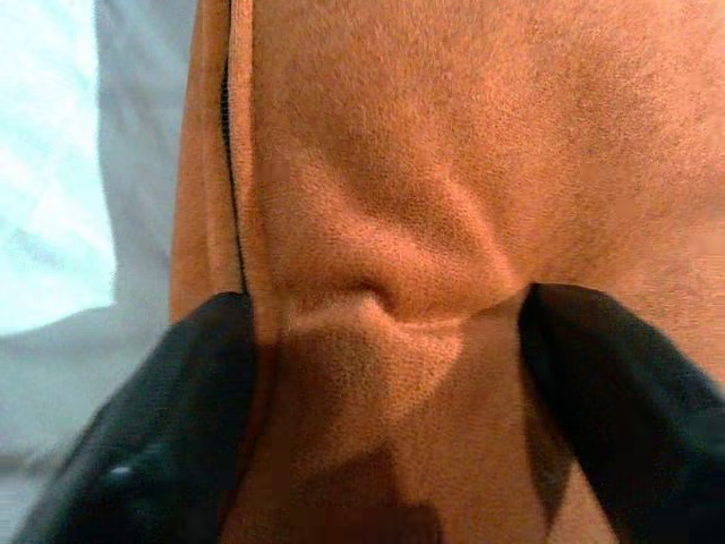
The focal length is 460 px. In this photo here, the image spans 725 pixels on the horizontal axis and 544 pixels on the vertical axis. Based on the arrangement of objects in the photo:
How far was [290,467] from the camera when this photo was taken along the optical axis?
0.275 ft

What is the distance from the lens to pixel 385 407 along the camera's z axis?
3.26 inches

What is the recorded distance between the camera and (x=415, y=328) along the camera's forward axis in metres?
0.089

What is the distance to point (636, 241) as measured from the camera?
0.334 ft

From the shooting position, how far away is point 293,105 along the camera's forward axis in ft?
0.277

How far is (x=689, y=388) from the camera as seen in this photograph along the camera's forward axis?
6.2 cm

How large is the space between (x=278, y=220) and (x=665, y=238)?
8.6cm

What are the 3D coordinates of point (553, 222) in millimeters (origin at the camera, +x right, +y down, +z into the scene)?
(40, -10, 97)

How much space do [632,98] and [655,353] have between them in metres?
0.056

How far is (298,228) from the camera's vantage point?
8.5 centimetres

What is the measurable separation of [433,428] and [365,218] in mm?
41

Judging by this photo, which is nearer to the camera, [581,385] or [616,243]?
[581,385]

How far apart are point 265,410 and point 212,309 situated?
0.073 ft

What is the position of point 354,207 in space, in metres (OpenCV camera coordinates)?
(-0.002, -0.012, 0.084)

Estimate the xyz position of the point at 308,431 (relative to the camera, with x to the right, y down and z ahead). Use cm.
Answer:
(-1.1, 3.0, 8.4)

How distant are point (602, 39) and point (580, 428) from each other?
76 mm

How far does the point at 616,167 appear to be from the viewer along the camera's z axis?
0.097 m

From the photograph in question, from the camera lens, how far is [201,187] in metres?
0.099

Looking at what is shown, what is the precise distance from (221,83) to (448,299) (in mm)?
63
